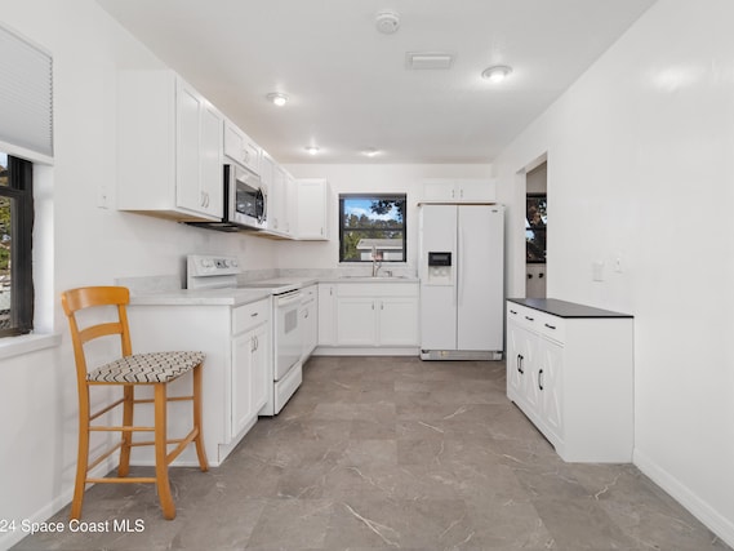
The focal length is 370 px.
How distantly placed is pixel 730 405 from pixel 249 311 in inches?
96.4

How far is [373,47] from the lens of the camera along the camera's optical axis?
2363mm

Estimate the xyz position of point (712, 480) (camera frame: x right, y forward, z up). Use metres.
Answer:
(1.50, 1.56, -0.89)

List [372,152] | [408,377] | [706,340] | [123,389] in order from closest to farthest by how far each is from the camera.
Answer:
[706,340]
[123,389]
[408,377]
[372,152]

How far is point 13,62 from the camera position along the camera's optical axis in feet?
5.25

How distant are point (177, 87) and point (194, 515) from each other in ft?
7.32

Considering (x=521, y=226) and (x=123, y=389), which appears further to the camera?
(x=521, y=226)

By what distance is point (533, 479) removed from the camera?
6.40 ft

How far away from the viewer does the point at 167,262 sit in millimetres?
2629

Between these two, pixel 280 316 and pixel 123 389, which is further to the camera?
pixel 280 316

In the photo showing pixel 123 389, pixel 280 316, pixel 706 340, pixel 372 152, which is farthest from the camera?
pixel 372 152

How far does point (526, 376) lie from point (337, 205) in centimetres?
338

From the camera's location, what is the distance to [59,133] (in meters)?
1.84

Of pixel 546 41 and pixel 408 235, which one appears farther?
pixel 408 235

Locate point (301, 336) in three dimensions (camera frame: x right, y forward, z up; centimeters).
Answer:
(-63, 364, -59)

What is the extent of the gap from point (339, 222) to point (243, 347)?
315cm

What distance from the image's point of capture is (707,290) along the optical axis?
159 cm

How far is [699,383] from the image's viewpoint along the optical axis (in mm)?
1638

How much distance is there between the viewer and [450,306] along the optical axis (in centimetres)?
435

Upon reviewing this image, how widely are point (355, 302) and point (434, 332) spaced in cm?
102

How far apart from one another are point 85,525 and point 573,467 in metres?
2.41

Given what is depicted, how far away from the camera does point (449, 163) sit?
5047mm

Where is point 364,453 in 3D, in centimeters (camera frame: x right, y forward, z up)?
(-1, 225, -107)
